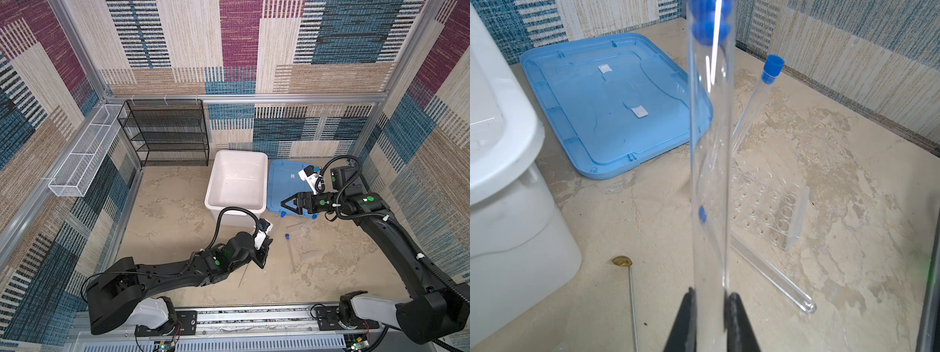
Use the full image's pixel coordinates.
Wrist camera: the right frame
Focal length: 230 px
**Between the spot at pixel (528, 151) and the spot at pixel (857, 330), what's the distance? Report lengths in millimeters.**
311 mm

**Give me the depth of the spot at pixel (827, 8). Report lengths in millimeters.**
462 mm

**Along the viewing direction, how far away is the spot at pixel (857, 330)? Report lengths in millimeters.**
228 mm

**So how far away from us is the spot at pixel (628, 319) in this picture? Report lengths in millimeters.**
218 mm

